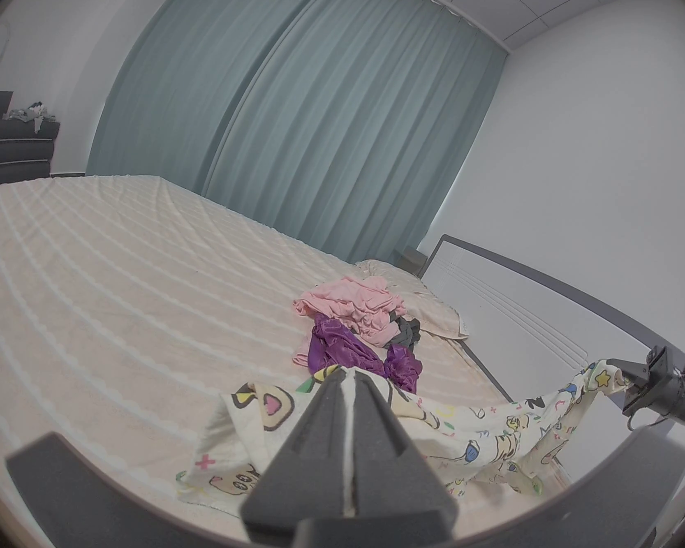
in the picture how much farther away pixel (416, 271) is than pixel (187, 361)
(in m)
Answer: Pixel (416, 271) is farther from the camera than pixel (187, 361) by 1.217 metres.
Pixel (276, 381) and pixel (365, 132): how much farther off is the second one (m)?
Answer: The depth of pixel (365, 132) minus the depth of pixel (276, 381) comes out to 0.990 metres.
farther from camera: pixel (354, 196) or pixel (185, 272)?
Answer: Ranking pixel (354, 196) and pixel (185, 272) by depth, the farther comes out as pixel (354, 196).
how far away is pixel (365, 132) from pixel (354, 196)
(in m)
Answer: The estimated distance from pixel (365, 132) to pixel (354, 196) is 0.472 metres.
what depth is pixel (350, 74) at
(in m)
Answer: In this image, the depth of pixel (350, 74) is roughly 1.172 metres.
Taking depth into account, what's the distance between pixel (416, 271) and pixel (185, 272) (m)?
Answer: The distance from pixel (416, 271) to pixel (185, 272) is 1.393 metres.
